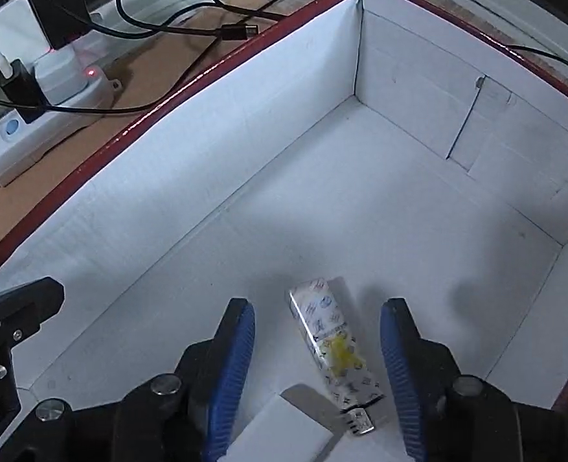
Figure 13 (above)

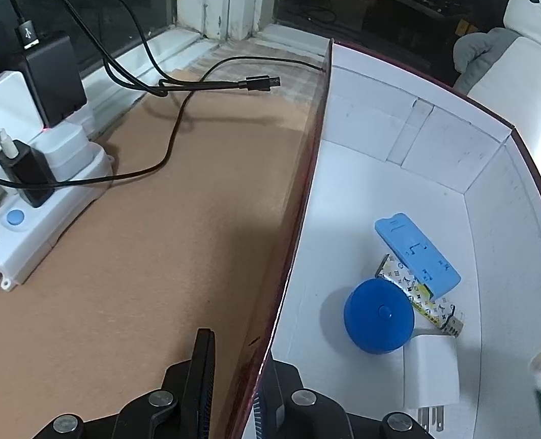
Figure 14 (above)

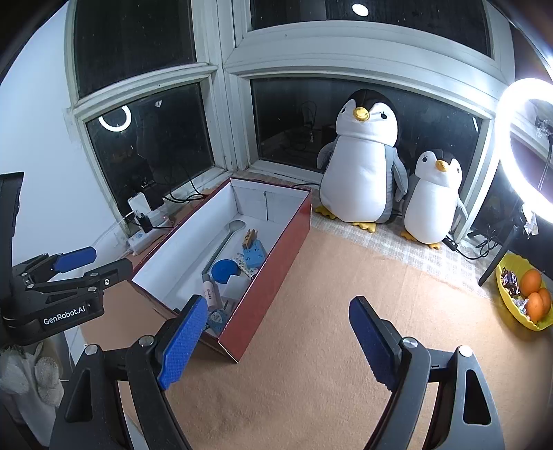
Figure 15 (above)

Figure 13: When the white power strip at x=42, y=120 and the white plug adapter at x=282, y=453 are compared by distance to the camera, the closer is the white plug adapter.
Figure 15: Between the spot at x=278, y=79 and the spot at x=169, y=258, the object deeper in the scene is the spot at x=278, y=79.
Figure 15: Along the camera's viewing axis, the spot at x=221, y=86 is 49.8 centimeters out.
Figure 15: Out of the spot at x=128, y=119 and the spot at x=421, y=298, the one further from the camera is the spot at x=128, y=119.
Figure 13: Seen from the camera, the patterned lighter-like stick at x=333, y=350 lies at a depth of 19.5 centimeters.
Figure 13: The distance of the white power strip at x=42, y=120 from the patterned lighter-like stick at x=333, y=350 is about 26.5 centimeters.
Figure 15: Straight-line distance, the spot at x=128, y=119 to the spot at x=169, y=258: 37.3 centimeters.
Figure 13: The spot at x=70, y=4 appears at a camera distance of 23.1 centimeters.
